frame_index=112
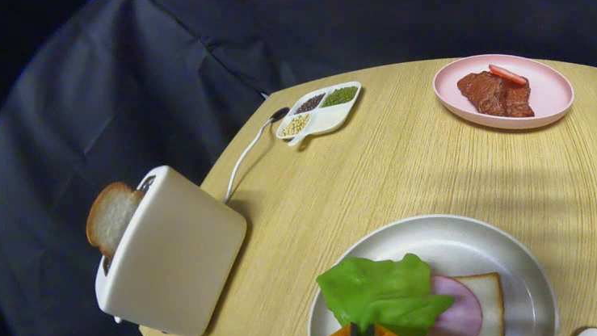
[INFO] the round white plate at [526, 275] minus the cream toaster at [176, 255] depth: -16 cm
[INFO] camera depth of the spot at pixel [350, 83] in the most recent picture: 50 cm
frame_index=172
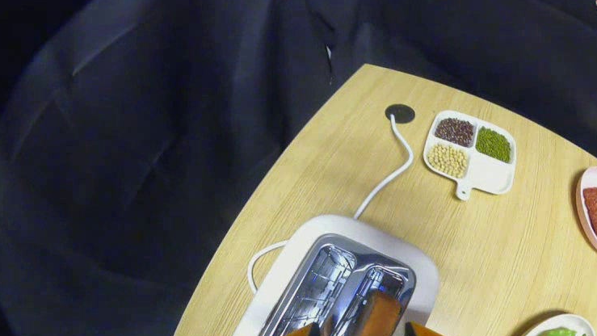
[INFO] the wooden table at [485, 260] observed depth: 28 cm
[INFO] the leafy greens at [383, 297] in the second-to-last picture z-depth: 13 cm
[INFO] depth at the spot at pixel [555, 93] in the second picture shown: 37 cm
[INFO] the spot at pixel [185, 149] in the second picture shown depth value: 73 cm
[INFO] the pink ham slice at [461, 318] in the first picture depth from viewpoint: 13 cm
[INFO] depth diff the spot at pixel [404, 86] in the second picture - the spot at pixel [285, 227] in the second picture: 13 cm
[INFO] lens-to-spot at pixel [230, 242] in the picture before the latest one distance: 34 cm
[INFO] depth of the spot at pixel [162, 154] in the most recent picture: 66 cm
